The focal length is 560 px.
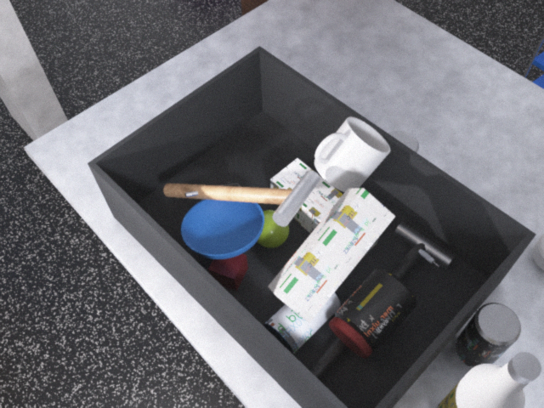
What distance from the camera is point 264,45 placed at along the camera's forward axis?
52.41 inches

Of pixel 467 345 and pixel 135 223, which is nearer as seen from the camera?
pixel 467 345

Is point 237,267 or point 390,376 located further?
point 237,267

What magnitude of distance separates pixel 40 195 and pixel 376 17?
1.36m

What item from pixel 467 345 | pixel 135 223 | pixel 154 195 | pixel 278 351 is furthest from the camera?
pixel 154 195

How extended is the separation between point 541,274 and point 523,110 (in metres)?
0.39

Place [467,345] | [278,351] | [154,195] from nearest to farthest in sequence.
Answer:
1. [278,351]
2. [467,345]
3. [154,195]

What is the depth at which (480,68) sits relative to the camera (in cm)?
127.3

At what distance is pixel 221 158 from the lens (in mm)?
1142

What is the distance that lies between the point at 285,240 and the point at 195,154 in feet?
0.90

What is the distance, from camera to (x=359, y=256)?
0.82 metres

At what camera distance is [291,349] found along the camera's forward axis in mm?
873

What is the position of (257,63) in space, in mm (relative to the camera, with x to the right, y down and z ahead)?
(-28, -276, 1094)

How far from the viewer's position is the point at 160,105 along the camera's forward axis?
123.1 centimetres

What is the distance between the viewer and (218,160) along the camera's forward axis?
114.0cm

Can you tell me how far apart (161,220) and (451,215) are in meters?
0.53

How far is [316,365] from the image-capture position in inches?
34.66

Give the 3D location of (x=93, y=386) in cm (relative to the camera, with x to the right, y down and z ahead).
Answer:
(-53.2, 54.3, 166.0)

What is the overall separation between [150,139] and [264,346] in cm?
43.0

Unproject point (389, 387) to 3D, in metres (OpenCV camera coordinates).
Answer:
(0.186, 0.290, 0.883)

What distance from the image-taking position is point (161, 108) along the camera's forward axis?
1227mm

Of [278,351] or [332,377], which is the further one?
[332,377]

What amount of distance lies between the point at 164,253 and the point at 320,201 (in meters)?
0.29
